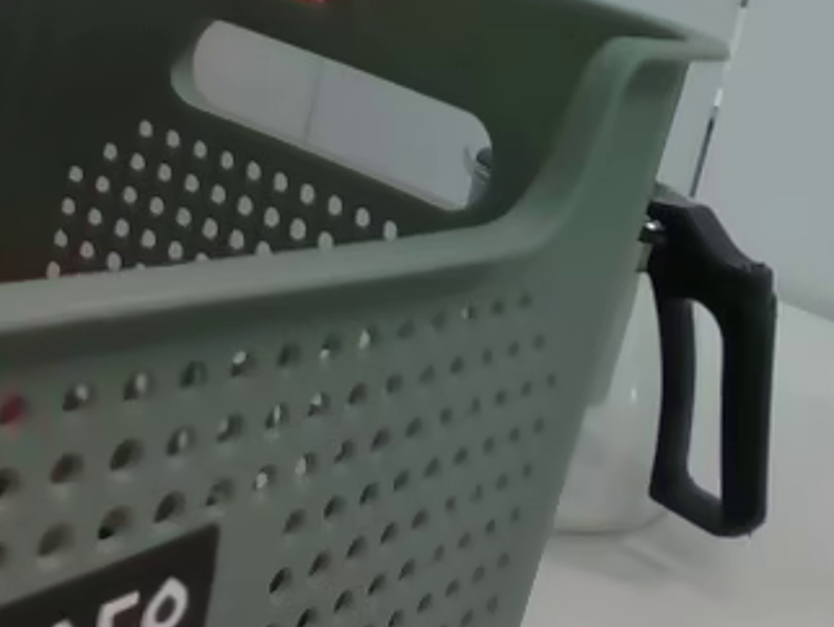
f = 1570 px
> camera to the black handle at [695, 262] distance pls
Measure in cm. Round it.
53 centimetres
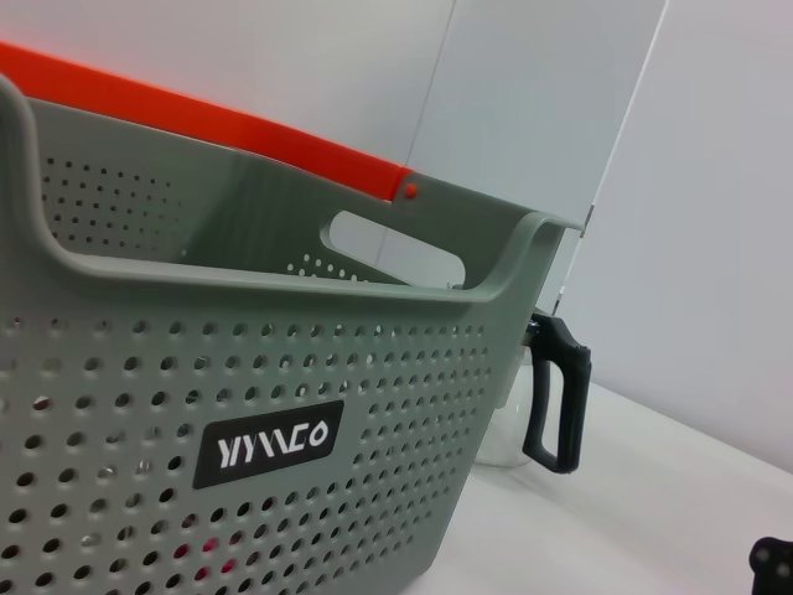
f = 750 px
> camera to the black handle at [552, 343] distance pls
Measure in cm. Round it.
54 centimetres
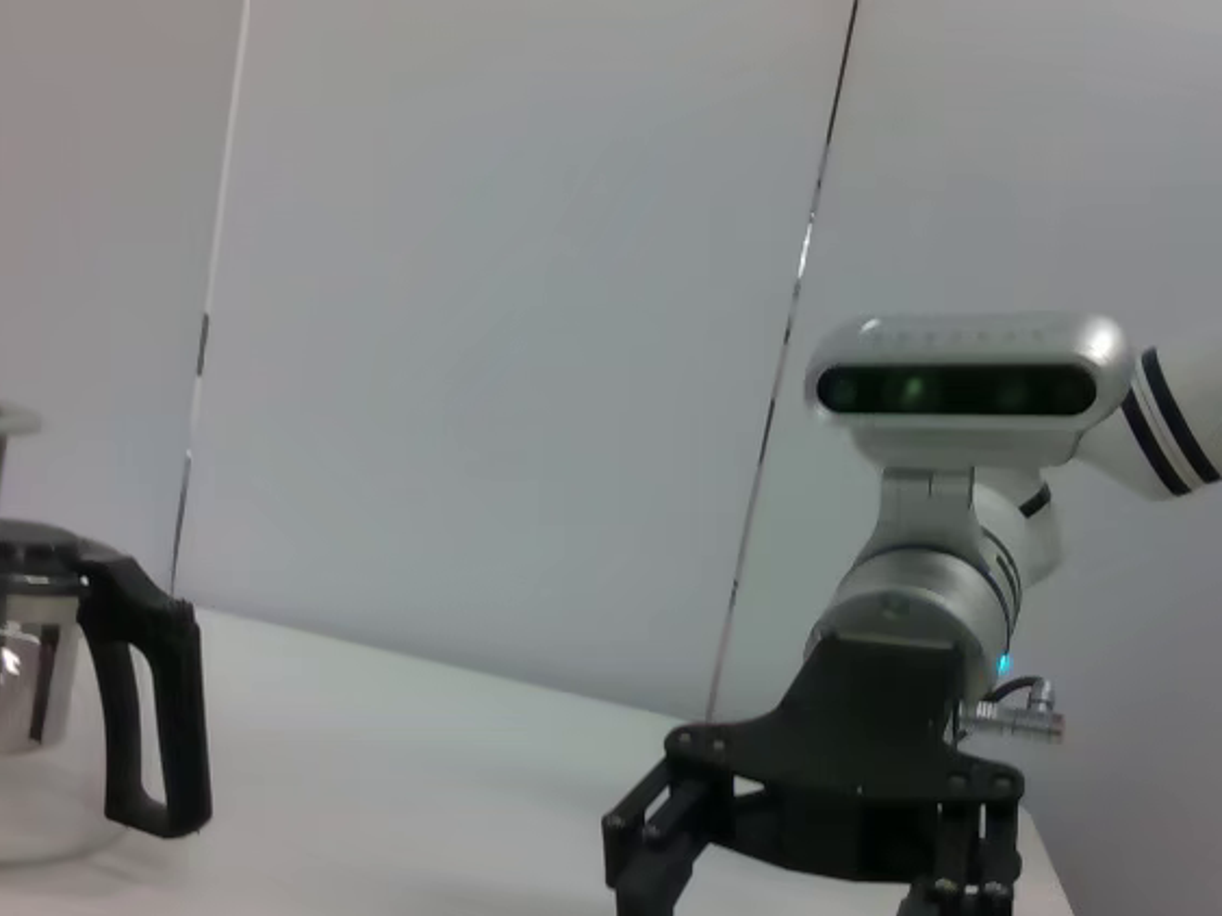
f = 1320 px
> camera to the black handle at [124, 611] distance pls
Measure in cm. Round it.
50 centimetres
